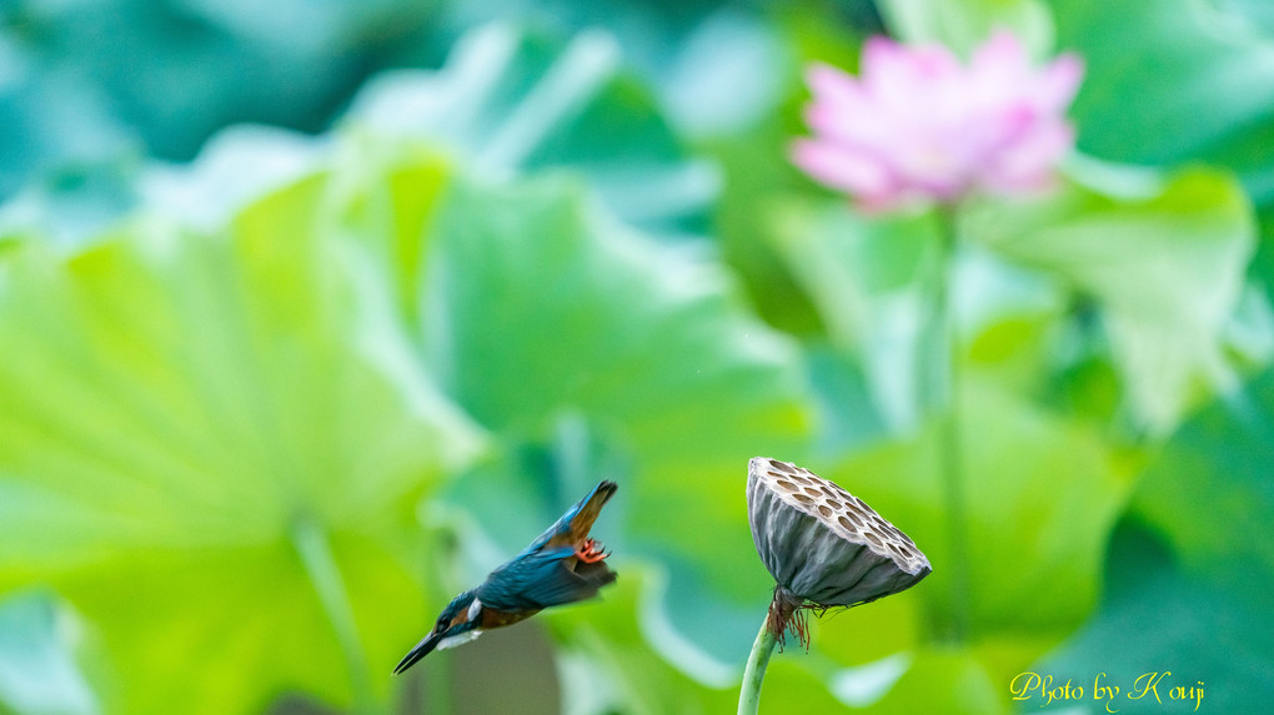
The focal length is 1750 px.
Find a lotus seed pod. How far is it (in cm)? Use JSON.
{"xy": [826, 538], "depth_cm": 87.2}
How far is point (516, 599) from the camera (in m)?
0.929
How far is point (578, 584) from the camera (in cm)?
91.0
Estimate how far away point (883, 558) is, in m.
0.867
